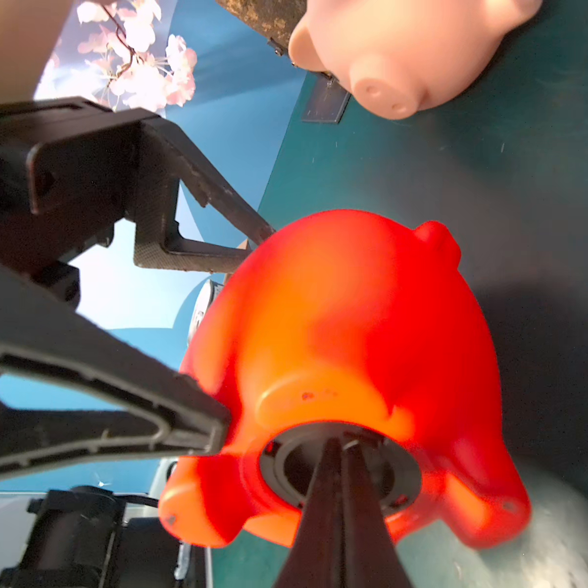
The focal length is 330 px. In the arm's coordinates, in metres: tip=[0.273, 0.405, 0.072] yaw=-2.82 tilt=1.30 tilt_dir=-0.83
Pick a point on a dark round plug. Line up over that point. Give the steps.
Dark round plug: at (401, 474)
Going straight down, the gripper lands at: (334, 464)
Offset right in the image ≈ 0.018 m
Offset up in the image ≈ -0.003 m
Image right, in the arm's axes = (cos(yaw), sin(yaw)) = (cos(-2.82), sin(-2.82)) = (-0.949, -0.316)
Image up, in the arm's axes = (-sin(yaw), cos(yaw)) = (0.316, -0.949)
Move = offset right * image right + offset up * image up = 0.018 * (-0.949, -0.316) + (-0.003) * (0.316, -0.949) = (-0.018, -0.003) m
Goal = tip + move = (0.273, 0.405) + (-0.018, -0.003) = (0.255, 0.402) m
Distance to move = sqrt((-0.018)^2 + (-0.003)^2) = 0.018 m
Already lined up (within 0.02 m)? 0.018 < 0.02, so yes
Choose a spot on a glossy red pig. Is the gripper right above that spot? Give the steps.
Glossy red pig: at (351, 345)
Going straight down, the gripper lands at: (334, 464)
Offset right in the image ≈ 0.034 m
Offset up in the image ≈ 0.017 m
Image right, in the arm's axes = (cos(yaw), sin(yaw)) = (cos(-2.82), sin(-2.82)) = (-0.949, -0.316)
Image up, in the arm's axes = (-sin(yaw), cos(yaw)) = (0.316, -0.949)
Move = offset right * image right + offset up * image up = 0.034 * (-0.949, -0.316) + 0.017 * (0.316, -0.949) = (-0.027, -0.027) m
Goal = tip + move = (0.273, 0.405) + (-0.027, -0.027) = (0.246, 0.378) m
Distance to move = sqrt((-0.027)^2 + (-0.027)^2) = 0.038 m
Lined up (within 0.02 m)? 0.038 >= 0.02, so no
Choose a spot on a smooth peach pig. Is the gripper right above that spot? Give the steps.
Smooth peach pig: at (397, 56)
Going straight down, the gripper lands at: (334, 464)
Offset right in the image ≈ 0.044 m
Offset up in the image ≈ 0.163 m
Image right, in the arm's axes = (cos(yaw), sin(yaw)) = (cos(-2.82), sin(-2.82)) = (-0.949, -0.316)
Image up, in the arm's axes = (-sin(yaw), cos(yaw)) = (0.316, -0.949)
Move = offset right * image right + offset up * image up = 0.044 * (-0.949, -0.316) + 0.163 * (0.316, -0.949) = (0.010, -0.169) m
Goal = tip + move = (0.273, 0.405) + (0.010, -0.169) = (0.283, 0.236) m
Distance to move = sqrt(0.010^2 + (-0.169)^2) = 0.169 m
Lined up (within 0.02 m)? 0.169 >= 0.02, so no
